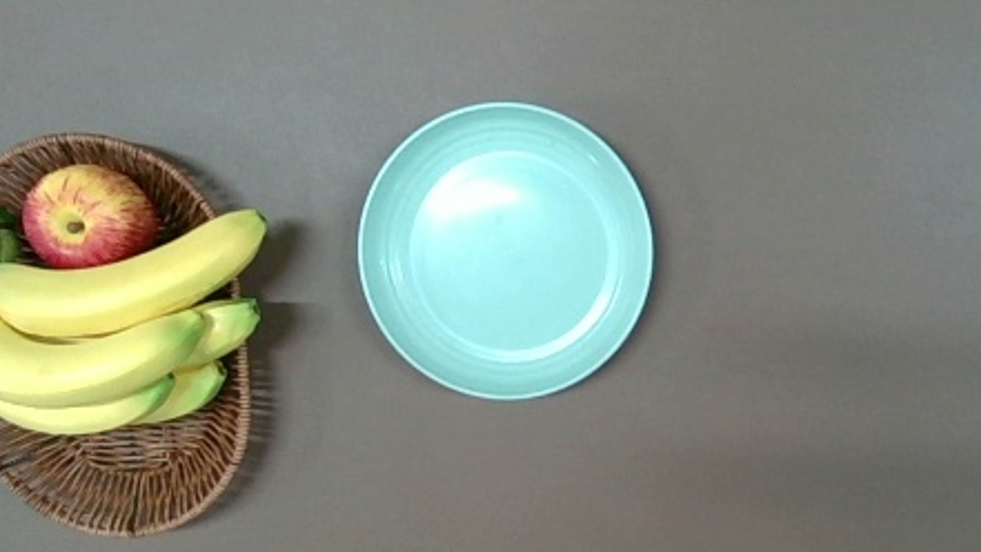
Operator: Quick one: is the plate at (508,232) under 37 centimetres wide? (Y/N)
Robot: Y
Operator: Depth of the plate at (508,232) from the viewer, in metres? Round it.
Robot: Depth: 0.59 metres.
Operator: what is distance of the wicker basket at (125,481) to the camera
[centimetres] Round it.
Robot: I'd estimate 63 centimetres.
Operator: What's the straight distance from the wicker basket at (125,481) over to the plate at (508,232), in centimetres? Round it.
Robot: The distance is about 34 centimetres.
